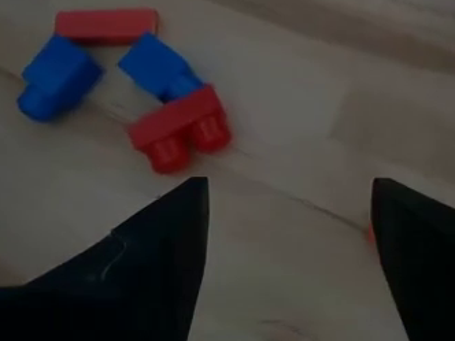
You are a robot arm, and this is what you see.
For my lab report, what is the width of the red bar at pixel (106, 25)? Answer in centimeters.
2.6
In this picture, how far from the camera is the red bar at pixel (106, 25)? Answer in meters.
0.330
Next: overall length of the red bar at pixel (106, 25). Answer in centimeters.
8.0
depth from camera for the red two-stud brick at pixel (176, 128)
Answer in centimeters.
28.8
